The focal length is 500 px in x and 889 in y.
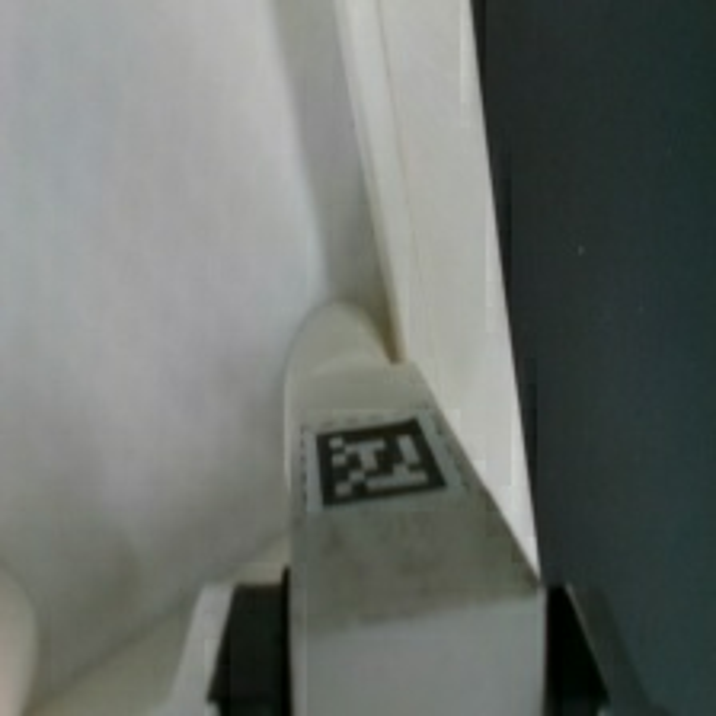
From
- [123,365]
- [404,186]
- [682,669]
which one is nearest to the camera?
[404,186]

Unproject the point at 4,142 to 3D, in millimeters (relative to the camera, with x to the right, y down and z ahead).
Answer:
(-92, -30, 129)

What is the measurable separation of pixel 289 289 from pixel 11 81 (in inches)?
2.97

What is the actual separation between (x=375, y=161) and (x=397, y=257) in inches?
0.58

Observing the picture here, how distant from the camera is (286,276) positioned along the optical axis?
0.486 ft

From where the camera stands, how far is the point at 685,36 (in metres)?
0.160

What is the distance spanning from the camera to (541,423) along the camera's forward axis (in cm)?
17.8

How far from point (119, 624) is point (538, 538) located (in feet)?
0.474

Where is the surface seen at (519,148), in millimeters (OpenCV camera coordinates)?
(49, -36, 158)

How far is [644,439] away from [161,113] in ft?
0.571

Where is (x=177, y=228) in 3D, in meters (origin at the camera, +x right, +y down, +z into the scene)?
(-0.052, -0.019, 0.140)

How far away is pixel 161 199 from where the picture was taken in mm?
138

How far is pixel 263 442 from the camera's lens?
0.157m

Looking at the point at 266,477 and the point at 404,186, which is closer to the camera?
the point at 404,186

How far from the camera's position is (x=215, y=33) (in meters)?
0.133

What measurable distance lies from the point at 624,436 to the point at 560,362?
33 millimetres

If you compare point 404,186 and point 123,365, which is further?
point 123,365

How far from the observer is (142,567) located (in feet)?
0.517

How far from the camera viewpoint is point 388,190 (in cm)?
12.2

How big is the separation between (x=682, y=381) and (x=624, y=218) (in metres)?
0.046

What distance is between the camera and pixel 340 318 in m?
0.147

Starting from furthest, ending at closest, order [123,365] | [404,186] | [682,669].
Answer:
[682,669] > [123,365] > [404,186]
